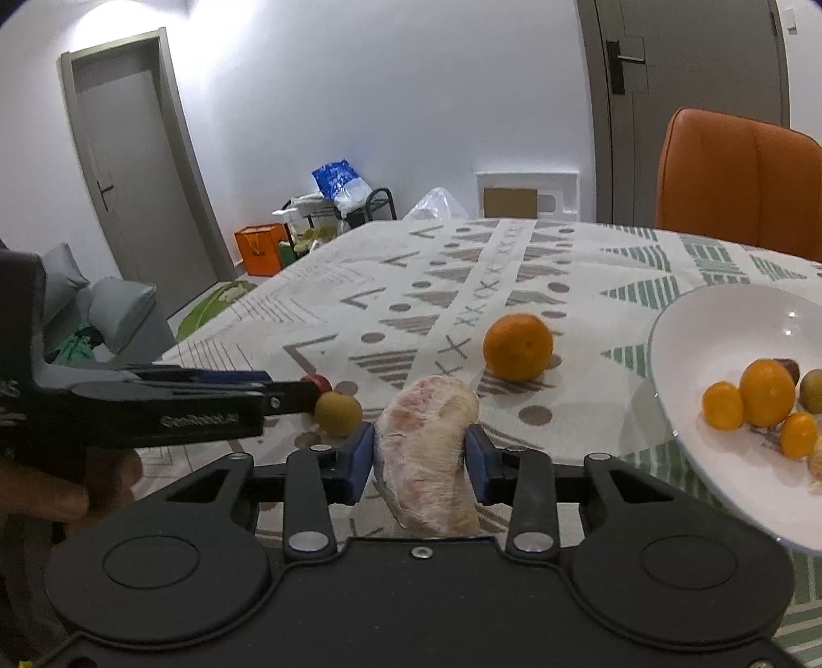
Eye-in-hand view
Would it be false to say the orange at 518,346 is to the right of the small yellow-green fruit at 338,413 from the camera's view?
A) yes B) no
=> B
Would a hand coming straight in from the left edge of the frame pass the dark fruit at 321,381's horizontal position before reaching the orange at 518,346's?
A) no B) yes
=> B
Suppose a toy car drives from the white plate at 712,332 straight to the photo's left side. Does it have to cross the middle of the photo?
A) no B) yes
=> B
